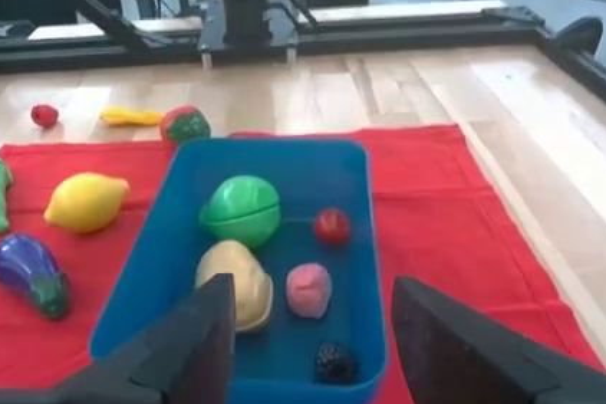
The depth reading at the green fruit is 29.9 centimetres.
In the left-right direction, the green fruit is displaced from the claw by 3.0 centimetres left.
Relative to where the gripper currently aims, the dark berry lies 2.3 centimetres right and 9.3 centimetres down.
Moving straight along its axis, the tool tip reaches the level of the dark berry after 10.7 centimetres.
